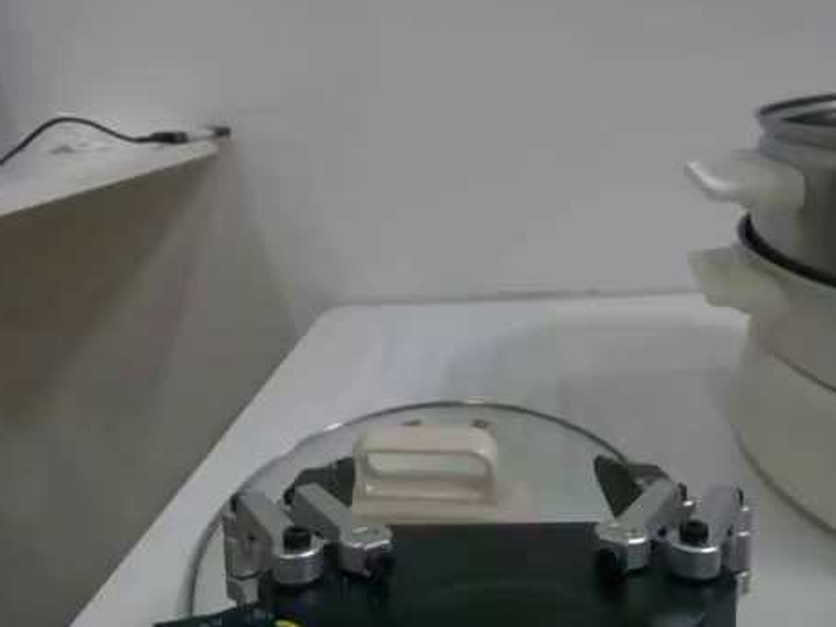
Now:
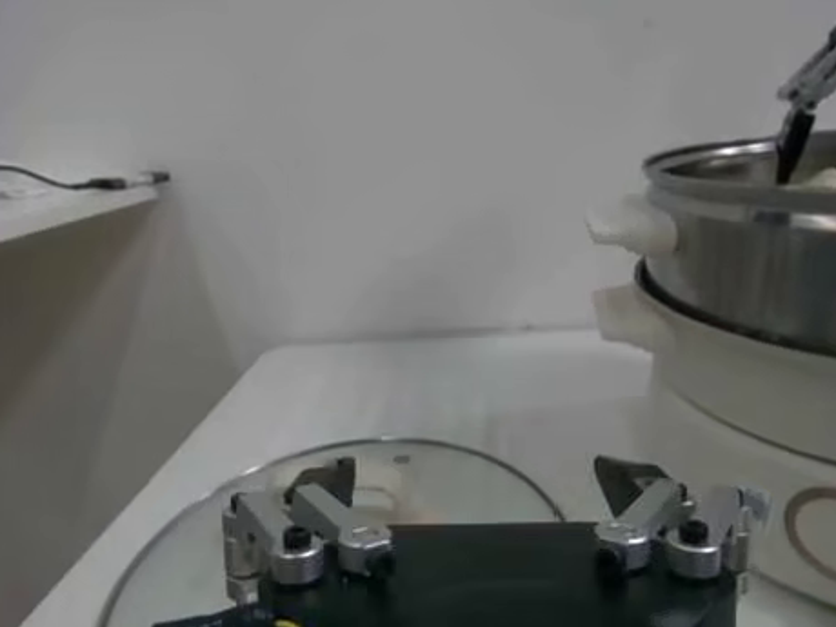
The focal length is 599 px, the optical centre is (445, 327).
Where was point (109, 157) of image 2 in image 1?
[174, 107]
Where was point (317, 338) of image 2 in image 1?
[376, 299]
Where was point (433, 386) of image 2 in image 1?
[500, 349]
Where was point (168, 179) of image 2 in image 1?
[228, 133]
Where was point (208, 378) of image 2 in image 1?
[266, 337]
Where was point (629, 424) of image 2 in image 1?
[711, 393]
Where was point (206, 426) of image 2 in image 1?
[272, 384]
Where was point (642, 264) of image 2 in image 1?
[746, 223]
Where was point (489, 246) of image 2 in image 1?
[557, 206]
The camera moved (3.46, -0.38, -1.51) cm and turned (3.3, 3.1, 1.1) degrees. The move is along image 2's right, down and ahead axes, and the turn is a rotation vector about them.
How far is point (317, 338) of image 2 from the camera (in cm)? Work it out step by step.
In image 1: (376, 299)
Lens distortion: small
Corrected for the turn = (376, 299) rotated by (-3.3, -3.1, -1.1) degrees = (343, 335)
Disparity in x = 343 − 317 = 26 px
Pixels from centre = 343 − 445 = -102 px
Depth = (focal length × move right − pixels from centre × move ahead) ÷ disparity = (599 × 3.46 − (-102) × (-1.51)) ÷ 26 = (2072.54 − 154.02) ÷ 26 = 1918.52 ÷ 26 = 73.8 cm
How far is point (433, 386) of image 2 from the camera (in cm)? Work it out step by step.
In image 1: (500, 349)
Lens distortion: small
Corrected for the turn = (500, 349) rotated by (-3.3, -3.1, -1.1) degrees = (468, 383)
Disparity in x = 468 − 433 = 35 px
Pixels from centre = 468 − 445 = 23 px
Depth = (focal length × move right − pixels from centre × move ahead) ÷ disparity = (599 × 3.46 − 23 × (-1.51)) ÷ 35 = (2072.54 − (-34.73)) ÷ 35 = 2107.27 ÷ 35 = 60.2 cm
